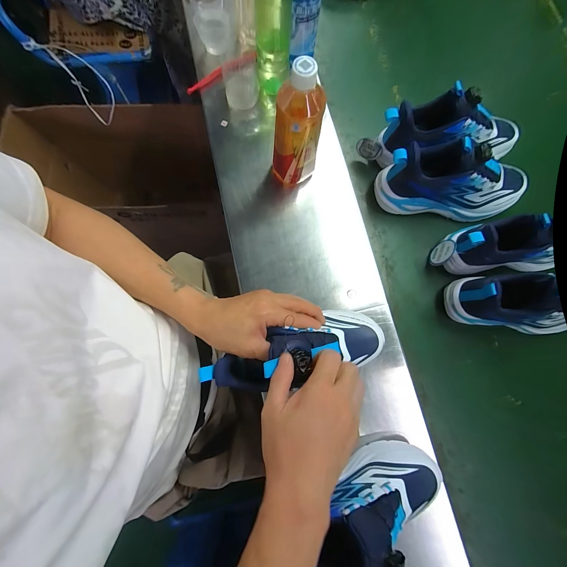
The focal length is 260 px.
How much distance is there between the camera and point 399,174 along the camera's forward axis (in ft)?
1.384

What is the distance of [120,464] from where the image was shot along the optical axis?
0.231 metres

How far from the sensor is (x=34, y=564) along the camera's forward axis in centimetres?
15.1

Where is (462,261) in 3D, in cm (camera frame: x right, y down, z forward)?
(30.6, -3.8, 43.7)

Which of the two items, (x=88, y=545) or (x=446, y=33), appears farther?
(x=446, y=33)

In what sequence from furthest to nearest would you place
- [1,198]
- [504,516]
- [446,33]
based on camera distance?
[446,33] > [504,516] > [1,198]

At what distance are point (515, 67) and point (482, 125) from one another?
419mm

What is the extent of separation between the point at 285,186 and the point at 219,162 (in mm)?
131

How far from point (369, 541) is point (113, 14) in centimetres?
116.8

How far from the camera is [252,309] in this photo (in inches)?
11.92

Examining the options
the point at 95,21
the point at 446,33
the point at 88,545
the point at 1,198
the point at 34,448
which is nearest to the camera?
the point at 34,448

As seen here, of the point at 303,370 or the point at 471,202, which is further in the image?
the point at 471,202

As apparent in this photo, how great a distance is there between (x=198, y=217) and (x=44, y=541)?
71.2 cm

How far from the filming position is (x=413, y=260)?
474 mm

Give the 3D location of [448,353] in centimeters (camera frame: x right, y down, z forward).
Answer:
(28.7, 12.2, 44.5)

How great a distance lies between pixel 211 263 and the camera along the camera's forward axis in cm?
60.2

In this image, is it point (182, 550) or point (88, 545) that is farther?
point (182, 550)

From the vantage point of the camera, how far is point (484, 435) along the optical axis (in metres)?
0.419

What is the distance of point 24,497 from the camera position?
15.0cm

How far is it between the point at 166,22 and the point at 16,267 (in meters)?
0.915

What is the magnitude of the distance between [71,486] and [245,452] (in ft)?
1.128

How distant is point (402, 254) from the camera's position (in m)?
0.474

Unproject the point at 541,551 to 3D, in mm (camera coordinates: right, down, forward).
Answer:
(394, 409, 390)
